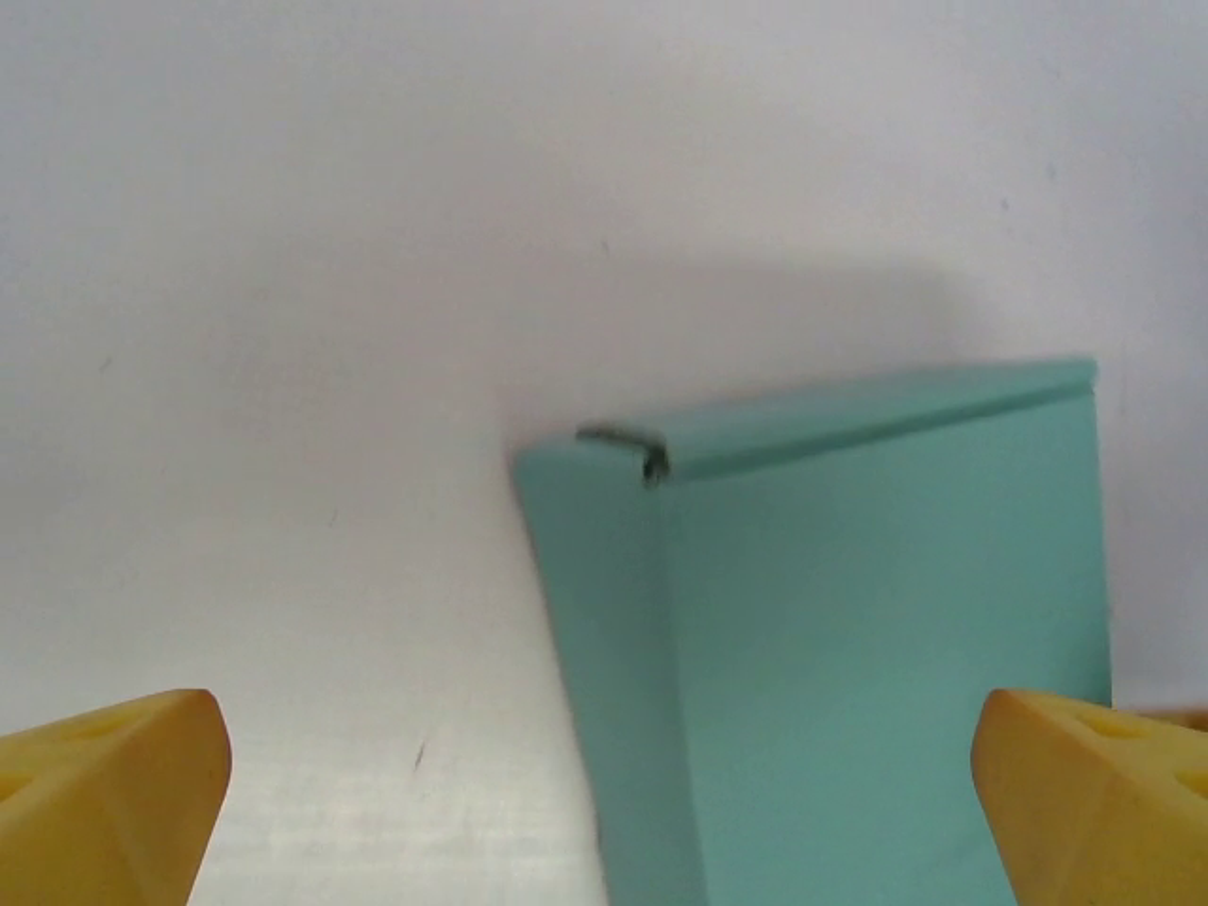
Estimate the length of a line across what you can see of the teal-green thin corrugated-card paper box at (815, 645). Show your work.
True size ≈ 11.6 cm
Edges: (562, 659), (1107, 629)
Apparent size = √((1107 - 562)² + (659 - 629)²) = 546 px
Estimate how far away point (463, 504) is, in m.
0.146
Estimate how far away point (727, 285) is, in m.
0.163
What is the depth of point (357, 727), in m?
0.142
